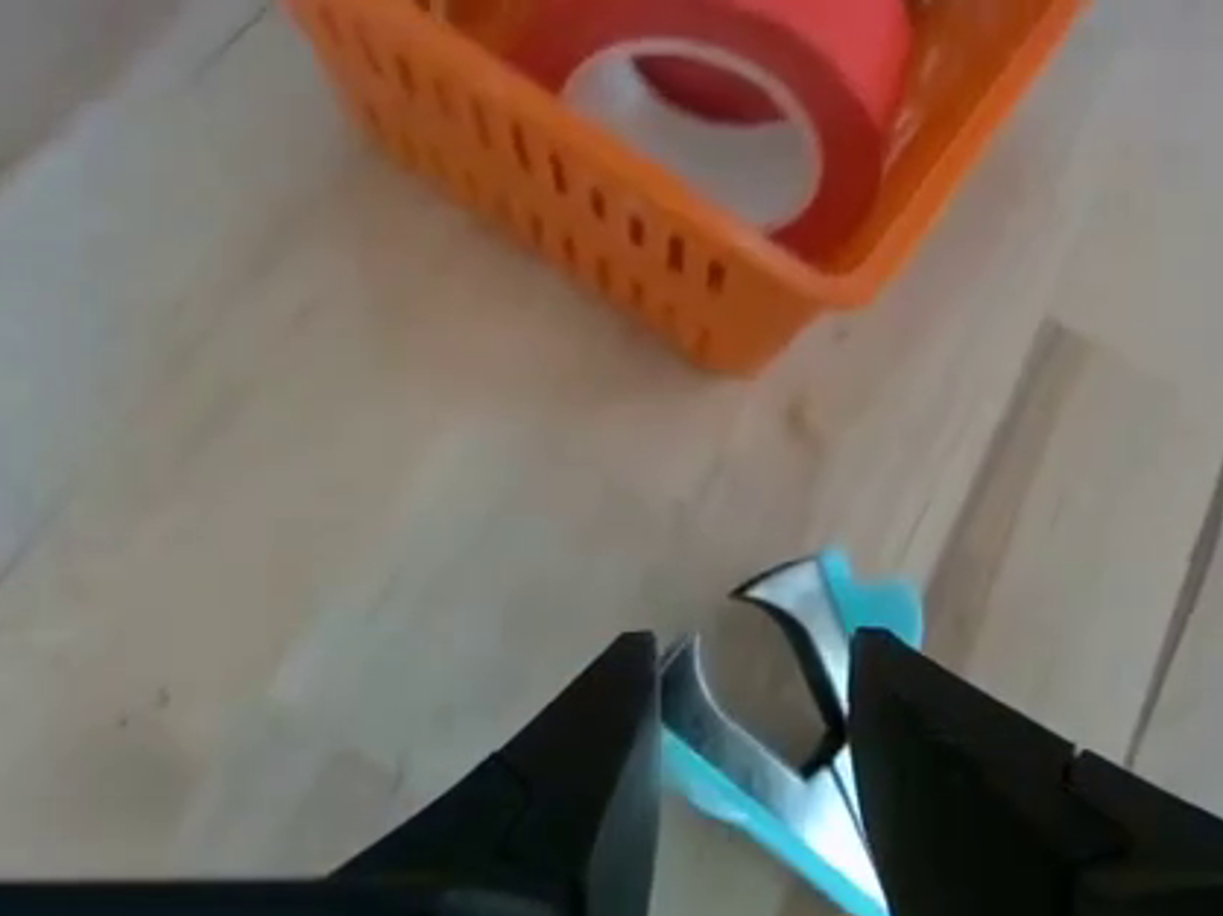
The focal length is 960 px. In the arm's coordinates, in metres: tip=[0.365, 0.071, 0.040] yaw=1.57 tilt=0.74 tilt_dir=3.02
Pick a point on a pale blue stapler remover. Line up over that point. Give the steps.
Pale blue stapler remover: at (788, 803)
Spot straight below the gripper: (737, 726)
Gap right in the picture ≈ 0.008 m
Gap up in the picture ≈ -0.010 m
Picture right, in the arm's axes = (cos(yaw), sin(yaw)) = (cos(1.57), sin(1.57)) = (0.001, 1.000)
Picture up, in the arm's axes = (-sin(yaw), cos(yaw)) = (-1.000, 0.001)
Move = gap right * picture right + gap up * picture up = 0.008 * (0.001, 1.000) + (-0.010) * (-1.000, 0.001) = (0.010, 0.008) m
Goal = tip + move = (0.365, 0.071) + (0.010, 0.008) = (0.375, 0.079) m
Length of the move = sqrt(0.010^2 + 0.008^2) = 0.013 m
Lined up before moving (within 0.02 m)? 0.013 < 0.02, so yes
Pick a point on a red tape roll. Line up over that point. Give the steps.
Red tape roll: at (788, 171)
Spot straight below the gripper: (737, 726)
Gap right in the picture ≈ 0.005 m
Gap up in the picture ≈ 0.079 m
Picture right, in the arm's axes = (cos(yaw), sin(yaw)) = (cos(1.57), sin(1.57)) = (0.001, 1.000)
Picture up, in the arm's axes = (-sin(yaw), cos(yaw)) = (-1.000, 0.001)
Move = gap right * picture right + gap up * picture up = 0.005 * (0.001, 1.000) + 0.079 * (-1.000, 0.001) = (-0.079, 0.005) m
Goal = tip + move = (0.365, 0.071) + (-0.079, 0.005) = (0.286, 0.076) m
Length of the move = sqrt((-0.079)^2 + 0.005^2) = 0.079 m
Lined up before moving (within 0.02 m)? 0.079 >= 0.02, so no
